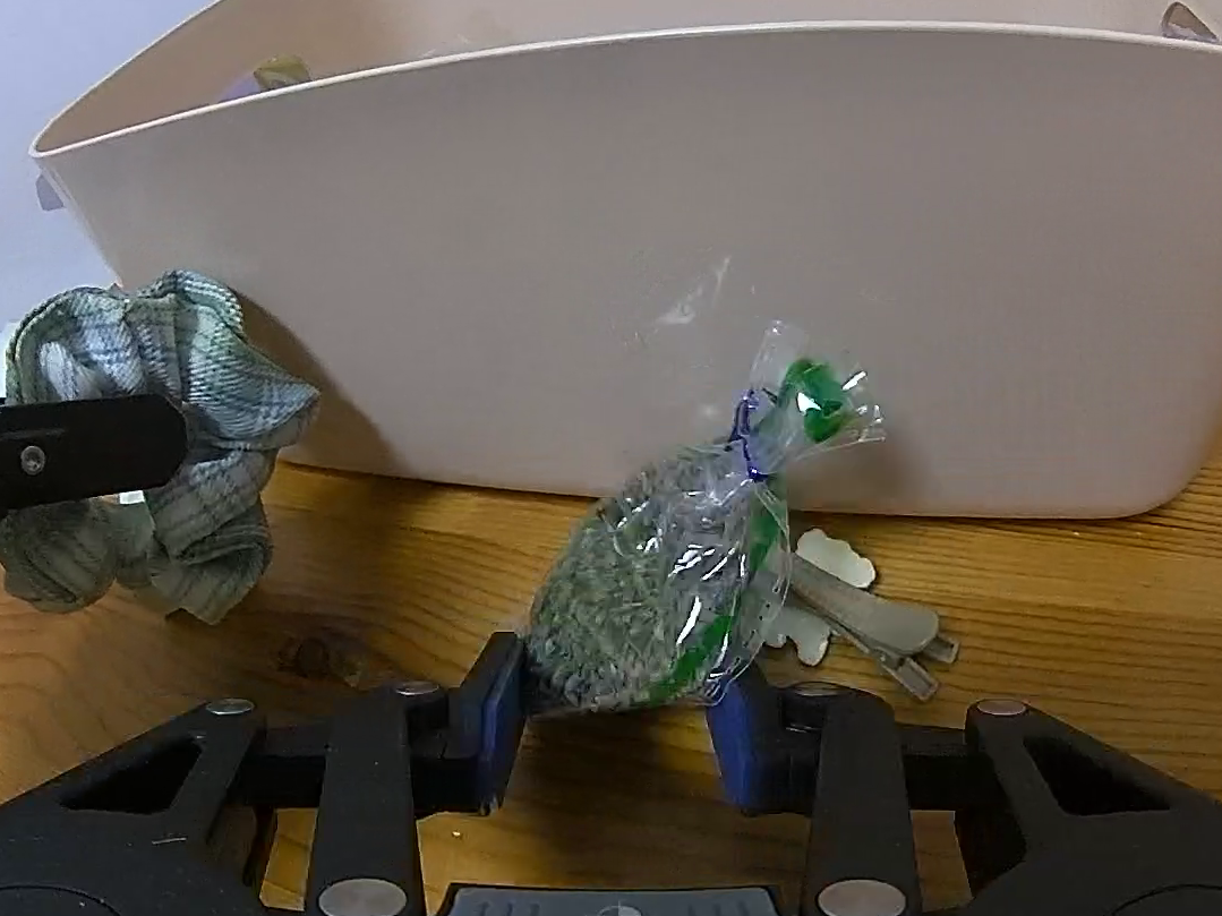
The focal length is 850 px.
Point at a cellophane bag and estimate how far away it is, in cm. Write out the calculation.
Position in the image: (657, 602)
Opposite edges: (593, 710), (809, 351)
Span in pixels = √((809 - 593)² + (710 - 351)²) = 419 px
Actual span ≈ 6.1 cm
Distance from the camera = focal length × actual span / span in pixels = 850 × 6.1 / 419 = 12.4 cm
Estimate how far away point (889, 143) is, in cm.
10.9
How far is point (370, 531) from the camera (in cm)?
22.2
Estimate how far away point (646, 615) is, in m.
0.119
